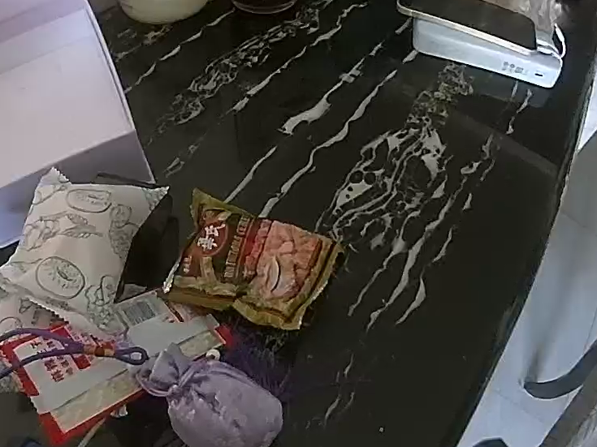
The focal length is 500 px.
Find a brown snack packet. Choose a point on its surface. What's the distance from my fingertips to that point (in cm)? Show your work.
Where the fingertips would meet: at (259, 417), depth ≈ 12.9 cm
Brown snack packet: at (265, 269), depth ≈ 31.6 cm
Ahead = object depth − fingertip depth = 31.6 − 12.9 = 18.7 cm
Right of the fingertips ≈ 0.5 cm
Down from the fingertips ≈ -4.3 cm
Distance = √(ahead² + right² + down²) = √(18.7² + 0.5² + (-4.3)²) = 19.2 cm
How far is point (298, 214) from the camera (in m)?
0.357
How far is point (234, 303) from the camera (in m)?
0.308
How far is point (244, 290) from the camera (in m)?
0.311
